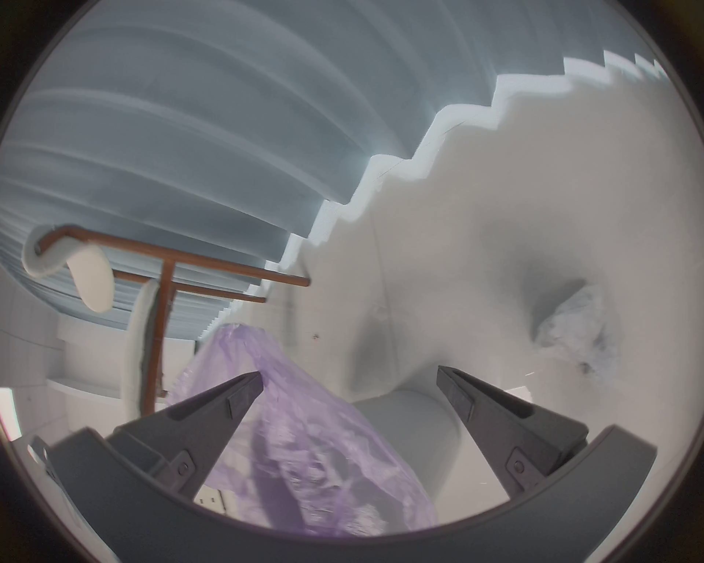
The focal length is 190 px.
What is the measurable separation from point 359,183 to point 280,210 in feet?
0.78

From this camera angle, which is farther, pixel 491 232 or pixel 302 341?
pixel 302 341

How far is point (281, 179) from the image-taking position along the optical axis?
46.3 centimetres

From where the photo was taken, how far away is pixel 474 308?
26.3 cm

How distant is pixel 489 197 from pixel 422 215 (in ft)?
0.45

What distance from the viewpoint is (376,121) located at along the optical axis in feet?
0.97

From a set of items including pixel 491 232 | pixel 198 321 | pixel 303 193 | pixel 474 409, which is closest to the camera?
pixel 474 409

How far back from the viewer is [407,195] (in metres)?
0.40

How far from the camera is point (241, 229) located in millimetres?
586

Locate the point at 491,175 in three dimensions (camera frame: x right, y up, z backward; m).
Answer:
(0.258, 0.196, -0.273)

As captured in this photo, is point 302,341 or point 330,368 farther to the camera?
point 302,341

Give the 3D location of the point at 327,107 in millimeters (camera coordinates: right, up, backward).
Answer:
(-49, 366, -312)

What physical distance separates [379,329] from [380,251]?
17.1 cm

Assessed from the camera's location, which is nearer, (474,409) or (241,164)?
(474,409)

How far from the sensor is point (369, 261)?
1.438 feet

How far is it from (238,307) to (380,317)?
3.386ft

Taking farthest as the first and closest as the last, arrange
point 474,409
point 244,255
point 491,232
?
point 244,255
point 491,232
point 474,409

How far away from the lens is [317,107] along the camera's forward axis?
1.030 ft

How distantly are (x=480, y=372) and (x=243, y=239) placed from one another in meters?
0.74

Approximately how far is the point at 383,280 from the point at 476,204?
0.768ft

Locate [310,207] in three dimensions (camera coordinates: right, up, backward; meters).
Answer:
(-0.126, 0.229, -0.559)

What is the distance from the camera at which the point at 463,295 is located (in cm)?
28.0

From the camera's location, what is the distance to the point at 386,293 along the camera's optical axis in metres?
0.39
